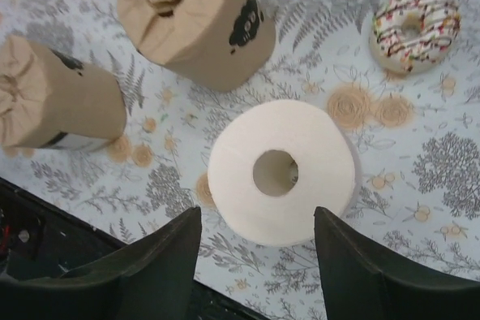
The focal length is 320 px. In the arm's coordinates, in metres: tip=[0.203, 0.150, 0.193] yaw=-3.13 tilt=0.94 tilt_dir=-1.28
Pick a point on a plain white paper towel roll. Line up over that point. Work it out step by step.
Plain white paper towel roll: at (281, 163)
Spot straight below the gripper: (299, 202)
Gap right in the picture ~ -0.018 m
Gap up in the picture ~ 0.027 m
Picture right, in the arm's axes = (cos(yaw), sin(yaw)) = (cos(-3.13), sin(-3.13)) = (-1.000, -0.012)
Picture up, in the arm's axes = (-sin(yaw), cos(yaw)) = (0.012, -1.000)
Move = gap right * picture right + gap up * picture up = -0.018 * (-1.000, -0.012) + 0.027 * (0.012, -1.000) = (0.018, -0.027) m
Goal = tip + move = (0.203, 0.150) + (0.018, -0.027) = (0.221, 0.123) m
Length of the move = sqrt(0.018**2 + (-0.027)**2) = 0.032 m
Lined up already (within 0.02 m)? 0.032 >= 0.02, so no
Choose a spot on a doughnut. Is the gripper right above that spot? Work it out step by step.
Doughnut: at (422, 9)
Spot straight below the gripper: (299, 202)
Gap right in the picture ~ 0.087 m
Gap up in the picture ~ 0.156 m
Picture right, in the arm's axes = (cos(yaw), sin(yaw)) = (cos(-3.13), sin(-3.13)) = (-1.000, -0.012)
Picture up, in the arm's axes = (-sin(yaw), cos(yaw)) = (0.012, -1.000)
Move = gap right * picture right + gap up * picture up = 0.087 * (-1.000, -0.012) + 0.156 * (0.012, -1.000) = (-0.085, -0.157) m
Goal = tip + move = (0.203, 0.150) + (-0.085, -0.157) = (0.118, -0.007) m
Length of the move = sqrt((-0.085)**2 + (-0.157)**2) = 0.179 m
Lined up (within 0.02 m)? 0.179 >= 0.02, so no
